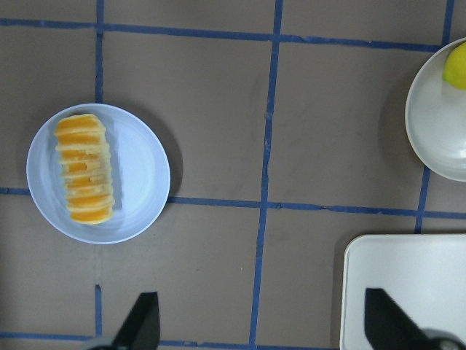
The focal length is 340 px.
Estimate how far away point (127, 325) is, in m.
0.11
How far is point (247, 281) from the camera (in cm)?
52.6
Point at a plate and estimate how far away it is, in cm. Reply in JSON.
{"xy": [138, 157], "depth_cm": 49.2}
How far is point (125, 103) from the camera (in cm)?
48.1
